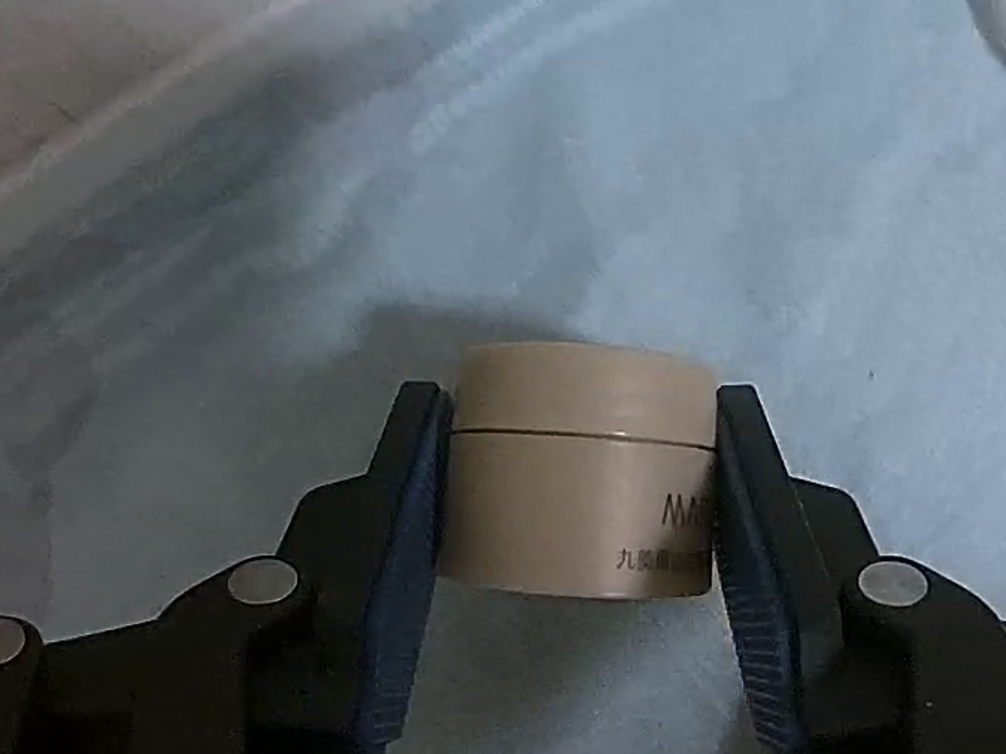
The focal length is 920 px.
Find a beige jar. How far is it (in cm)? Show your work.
Pixel: (581, 493)
Endpoints: (573, 597), (592, 344)
Apparent size = sqrt((592 - 573)**2 + (597 - 344)**2) = 254 px
True size ~ 2.9 cm
Depth = focal length * true size / apparent size = 920 * 2.9 / 254 = 10.5 cm
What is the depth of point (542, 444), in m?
0.103
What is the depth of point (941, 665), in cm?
6.8
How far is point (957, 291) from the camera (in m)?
0.184
